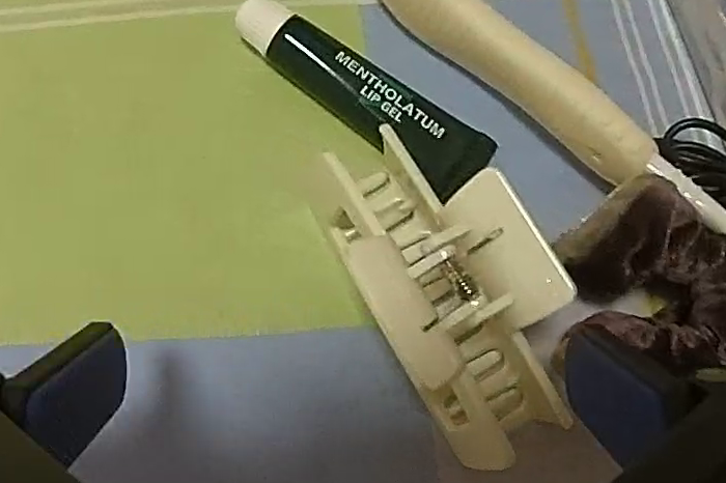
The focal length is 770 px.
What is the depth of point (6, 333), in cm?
19.0
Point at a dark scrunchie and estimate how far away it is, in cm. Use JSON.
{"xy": [648, 240], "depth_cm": 18.1}
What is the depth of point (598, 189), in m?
0.222
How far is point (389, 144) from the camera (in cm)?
19.4
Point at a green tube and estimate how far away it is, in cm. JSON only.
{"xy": [319, 63], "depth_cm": 21.4}
